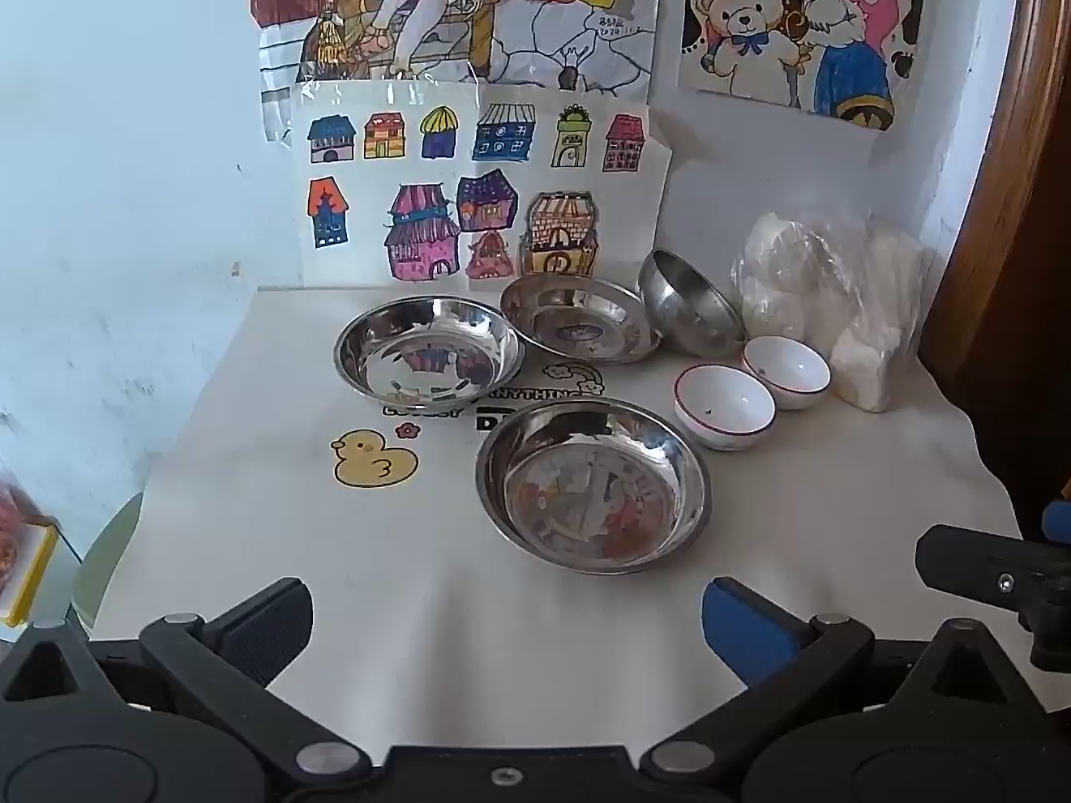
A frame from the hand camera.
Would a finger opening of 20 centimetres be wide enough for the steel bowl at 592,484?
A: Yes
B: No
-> A
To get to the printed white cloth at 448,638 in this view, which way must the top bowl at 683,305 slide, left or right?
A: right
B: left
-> B
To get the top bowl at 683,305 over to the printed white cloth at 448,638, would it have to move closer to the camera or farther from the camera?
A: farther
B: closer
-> B
